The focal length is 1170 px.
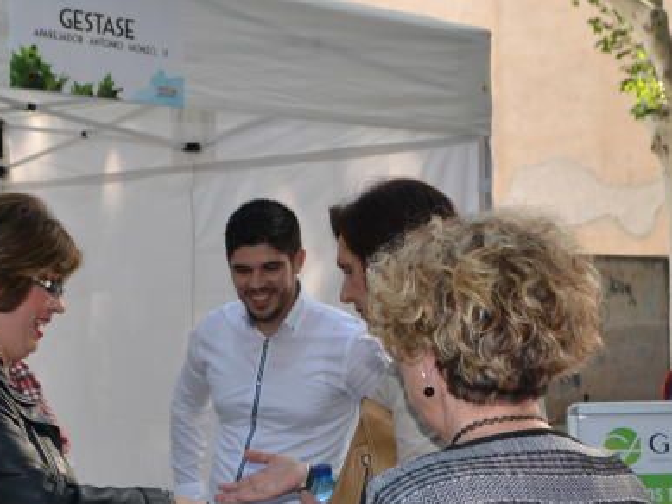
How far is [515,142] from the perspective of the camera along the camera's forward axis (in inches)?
676

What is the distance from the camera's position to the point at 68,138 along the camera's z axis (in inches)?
213

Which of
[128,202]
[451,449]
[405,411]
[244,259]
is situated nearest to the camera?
[451,449]

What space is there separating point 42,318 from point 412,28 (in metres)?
1.84

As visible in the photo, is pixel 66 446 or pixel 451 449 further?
pixel 66 446

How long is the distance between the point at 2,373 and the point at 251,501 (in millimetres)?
767

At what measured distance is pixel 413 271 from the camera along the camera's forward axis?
151 centimetres

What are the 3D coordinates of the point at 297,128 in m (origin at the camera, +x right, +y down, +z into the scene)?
(-0.15, -0.49, 4.60)

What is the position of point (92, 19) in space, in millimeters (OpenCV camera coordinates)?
(-648, -619, 3103)

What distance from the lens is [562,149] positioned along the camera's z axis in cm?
1659

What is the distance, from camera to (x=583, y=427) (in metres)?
3.87

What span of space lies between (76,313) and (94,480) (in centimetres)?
78

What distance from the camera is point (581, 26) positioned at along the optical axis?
1632 centimetres

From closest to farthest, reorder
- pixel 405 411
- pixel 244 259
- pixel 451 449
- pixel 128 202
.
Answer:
pixel 451 449 → pixel 405 411 → pixel 244 259 → pixel 128 202

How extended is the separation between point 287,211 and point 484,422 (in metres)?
2.04

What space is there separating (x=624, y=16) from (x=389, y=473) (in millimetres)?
9465

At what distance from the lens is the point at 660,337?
1350 cm

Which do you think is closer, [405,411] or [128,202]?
[405,411]

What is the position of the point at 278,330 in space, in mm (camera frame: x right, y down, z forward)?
(-169, 233, 3468)

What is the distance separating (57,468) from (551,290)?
49.1 inches

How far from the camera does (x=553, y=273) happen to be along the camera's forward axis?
4.85 feet

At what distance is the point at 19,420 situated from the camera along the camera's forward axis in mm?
2185

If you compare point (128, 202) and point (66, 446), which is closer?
point (66, 446)
